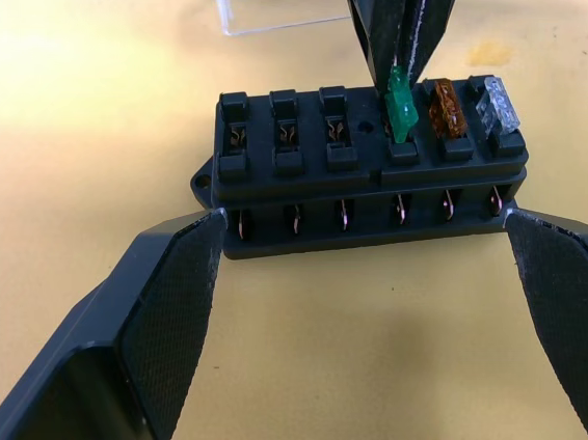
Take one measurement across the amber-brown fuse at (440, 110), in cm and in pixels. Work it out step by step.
Real size ≈ 1.0 cm
Opposite edges: (429, 114), (459, 104)
Size in the image = √((459 − 429)² + (114 − 104)²) = 32 px
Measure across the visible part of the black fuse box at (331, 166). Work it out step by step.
Real size ≈ 11.5 cm
Opposite edges: (193, 180), (524, 147)
Size in the image = √((524 − 193)² + (180 − 147)²) = 333 px
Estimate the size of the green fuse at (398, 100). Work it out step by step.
Real size ≈ 1.9 cm
Opposite edges: (391, 70), (407, 132)
Size in the image = √((407 − 391)² + (132 − 70)²) = 64 px
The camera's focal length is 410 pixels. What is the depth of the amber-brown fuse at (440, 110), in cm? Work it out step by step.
Distance from the camera = focal length × real size ÷ size in the image = 410 × 1.0 ÷ 32 = 12.8 cm
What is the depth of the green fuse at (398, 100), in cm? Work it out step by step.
Distance from the camera = focal length × real size ÷ size in the image = 410 × 1.9 ÷ 64 = 12.2 cm
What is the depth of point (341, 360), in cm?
12.2
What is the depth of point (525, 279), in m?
0.094
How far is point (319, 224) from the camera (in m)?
0.139
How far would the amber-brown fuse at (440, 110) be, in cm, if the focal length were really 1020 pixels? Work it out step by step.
Distance from the camera = focal length × real size ÷ size in the image = 1020 × 1.0 ÷ 32 = 31.9 cm
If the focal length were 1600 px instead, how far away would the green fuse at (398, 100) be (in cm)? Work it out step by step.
Distance from the camera = focal length × real size ÷ size in the image = 1600 × 1.9 ÷ 64 = 47.5 cm
